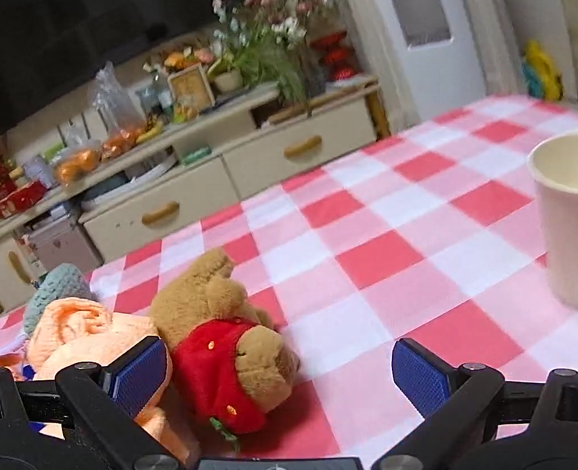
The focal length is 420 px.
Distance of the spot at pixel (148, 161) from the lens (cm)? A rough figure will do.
142 cm.
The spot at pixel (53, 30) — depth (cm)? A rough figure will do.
Depth: 130 cm.
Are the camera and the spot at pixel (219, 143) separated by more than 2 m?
No.
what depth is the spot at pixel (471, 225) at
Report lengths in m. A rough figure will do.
0.30 m.
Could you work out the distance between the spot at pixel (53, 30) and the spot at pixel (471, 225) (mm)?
roughly 1636 mm
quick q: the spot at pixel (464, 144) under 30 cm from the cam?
No.
